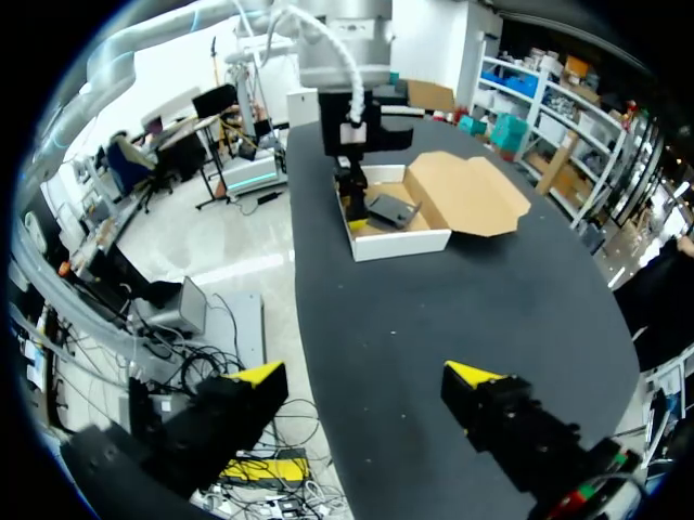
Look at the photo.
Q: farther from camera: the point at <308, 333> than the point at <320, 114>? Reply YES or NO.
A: YES
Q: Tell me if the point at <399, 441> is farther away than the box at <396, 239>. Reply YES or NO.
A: NO
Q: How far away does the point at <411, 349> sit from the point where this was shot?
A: about 9.9 in
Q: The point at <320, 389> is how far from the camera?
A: about 8.8 in
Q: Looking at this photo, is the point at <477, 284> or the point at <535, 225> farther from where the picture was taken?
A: the point at <535, 225>
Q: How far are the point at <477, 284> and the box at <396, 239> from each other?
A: about 5.5 in
